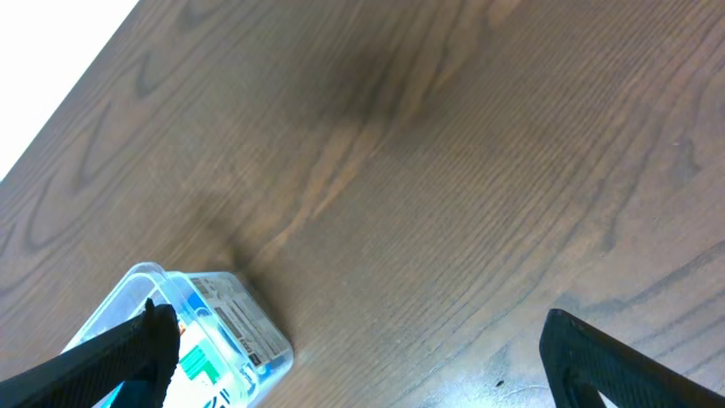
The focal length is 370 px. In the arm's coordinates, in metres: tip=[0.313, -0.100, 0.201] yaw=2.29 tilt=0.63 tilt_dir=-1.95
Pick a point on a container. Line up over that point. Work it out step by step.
Container: at (235, 350)
Where the gripper would land: (442, 278)
Offset right in the image ≈ -0.147 m
Offset up in the image ≈ -0.054 m
Image right, in the arm's axes = (cos(yaw), sin(yaw)) = (cos(2.29), sin(2.29)) = (-0.659, 0.752)
Image up, in the arm's axes = (-sin(yaw), cos(yaw)) = (-0.752, -0.659)
Move = offset right × image right + offset up × image up = -0.147 × (-0.659, 0.752) + (-0.054) × (-0.752, -0.659) = (0.137, -0.075) m
Target = tip + move = (0.313, -0.100) + (0.137, -0.075) = (0.450, -0.175) m
Distance to move = √(0.137² + (-0.075)²) = 0.156 m
Lined up already (within 0.02 m)? 0.156 ≥ 0.02, so no
